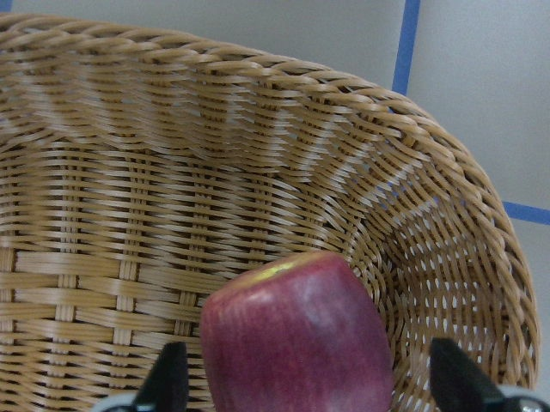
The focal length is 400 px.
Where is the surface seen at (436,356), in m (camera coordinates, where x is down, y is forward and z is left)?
(0.053, 0.140, -0.056)

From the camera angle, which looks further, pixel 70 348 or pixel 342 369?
pixel 70 348

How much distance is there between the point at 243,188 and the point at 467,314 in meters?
0.133

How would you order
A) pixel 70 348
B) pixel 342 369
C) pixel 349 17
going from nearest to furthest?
pixel 342 369
pixel 70 348
pixel 349 17

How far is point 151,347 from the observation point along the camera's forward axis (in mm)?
213

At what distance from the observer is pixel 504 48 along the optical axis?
0.263m

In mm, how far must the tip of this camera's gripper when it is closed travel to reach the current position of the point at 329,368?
14

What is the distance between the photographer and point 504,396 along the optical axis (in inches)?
4.32

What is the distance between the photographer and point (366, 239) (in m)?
0.237

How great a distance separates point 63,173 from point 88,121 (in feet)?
0.106

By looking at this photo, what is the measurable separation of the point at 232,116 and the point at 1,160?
12.6 centimetres

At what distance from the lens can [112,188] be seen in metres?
0.217

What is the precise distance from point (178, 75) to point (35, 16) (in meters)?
0.061

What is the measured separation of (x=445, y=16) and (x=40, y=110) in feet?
0.806

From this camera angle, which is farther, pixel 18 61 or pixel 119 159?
pixel 119 159

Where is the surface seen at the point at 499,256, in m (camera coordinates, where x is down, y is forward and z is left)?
(0.022, 0.177, -0.099)

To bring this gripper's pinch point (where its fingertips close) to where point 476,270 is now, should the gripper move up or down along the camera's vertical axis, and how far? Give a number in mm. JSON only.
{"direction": "up", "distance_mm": 27}

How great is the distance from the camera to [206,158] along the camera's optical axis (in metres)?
0.225

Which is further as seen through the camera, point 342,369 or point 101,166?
point 101,166

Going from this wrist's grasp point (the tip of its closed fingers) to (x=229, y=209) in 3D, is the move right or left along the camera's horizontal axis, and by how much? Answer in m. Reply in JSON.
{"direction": "left", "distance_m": 0.038}

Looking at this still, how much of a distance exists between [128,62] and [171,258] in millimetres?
102

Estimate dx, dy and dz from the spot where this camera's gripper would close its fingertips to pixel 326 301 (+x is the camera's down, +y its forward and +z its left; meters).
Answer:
(-0.017, 0.008, -0.009)

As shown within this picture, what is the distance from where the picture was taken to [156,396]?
0.111 metres

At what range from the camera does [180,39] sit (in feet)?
0.561

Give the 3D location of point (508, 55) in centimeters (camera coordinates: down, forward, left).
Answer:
(-10.0, 26.3, -15.3)

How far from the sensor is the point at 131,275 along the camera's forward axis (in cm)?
21.4

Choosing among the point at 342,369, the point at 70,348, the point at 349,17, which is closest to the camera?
the point at 342,369
